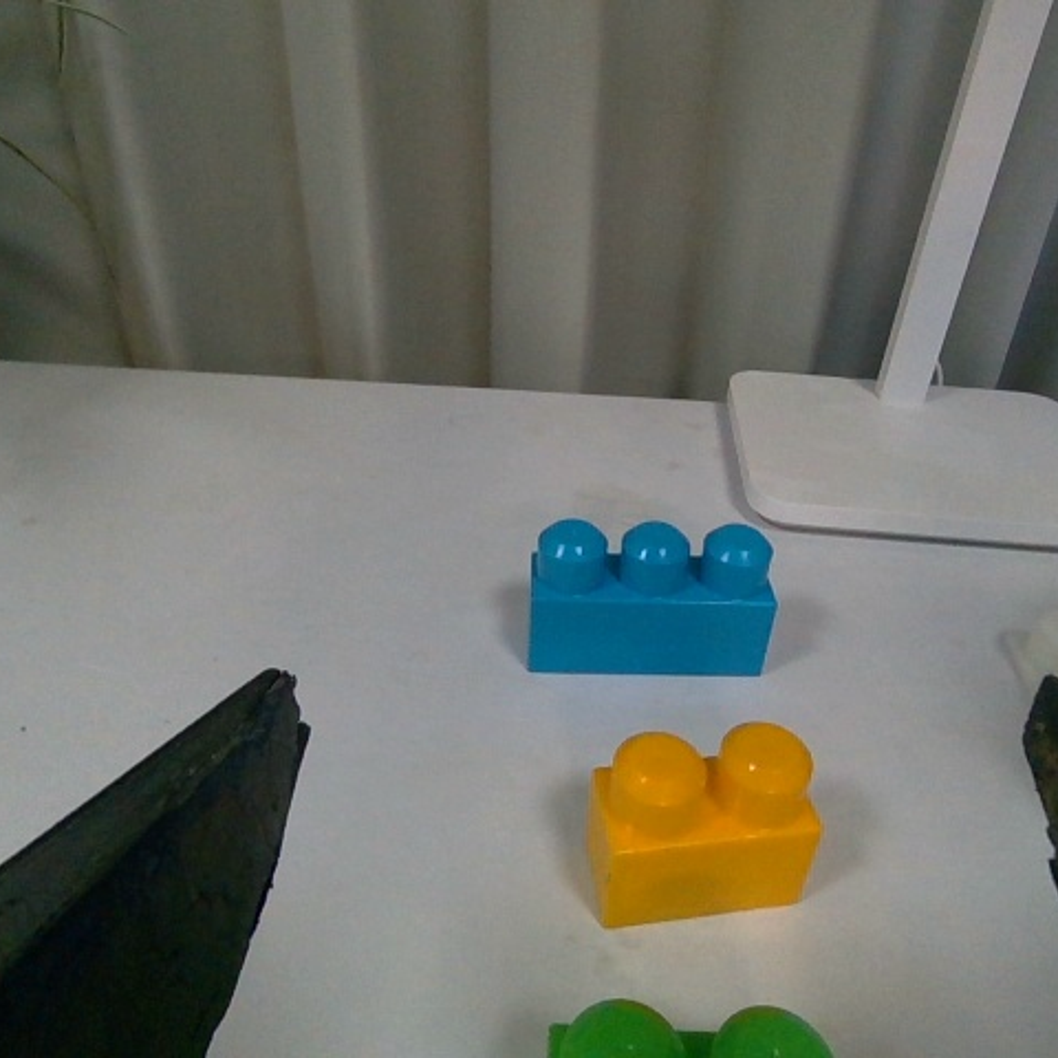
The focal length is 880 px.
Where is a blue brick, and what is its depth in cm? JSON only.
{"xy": [657, 607], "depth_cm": 33.8}
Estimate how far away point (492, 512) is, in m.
0.456
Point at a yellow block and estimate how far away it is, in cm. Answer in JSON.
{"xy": [693, 836], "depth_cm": 24.7}
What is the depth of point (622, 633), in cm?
34.5
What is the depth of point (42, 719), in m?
0.325
